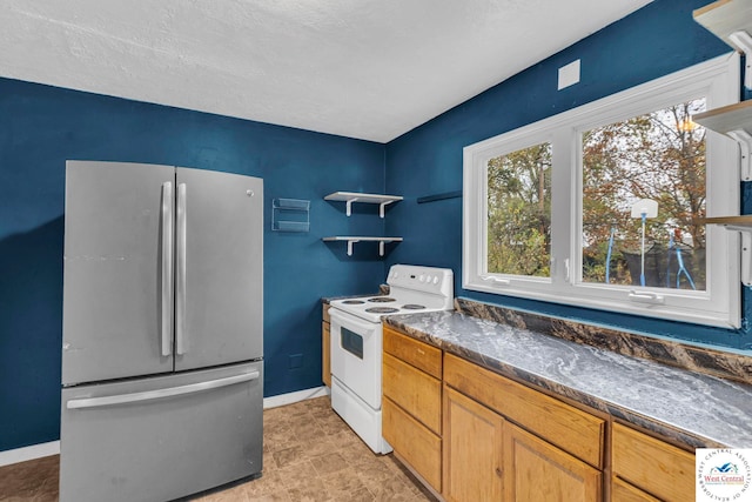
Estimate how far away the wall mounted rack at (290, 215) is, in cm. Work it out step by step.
Edges: (271, 215), (310, 215)
True span ≈ 33.9 cm
Span in pixels = 310 - 271 = 39 px
Focal length ≈ 340 px
Distance = focal length * true span / span in pixels = 340 * 33.9 / 39 = 295.5 cm
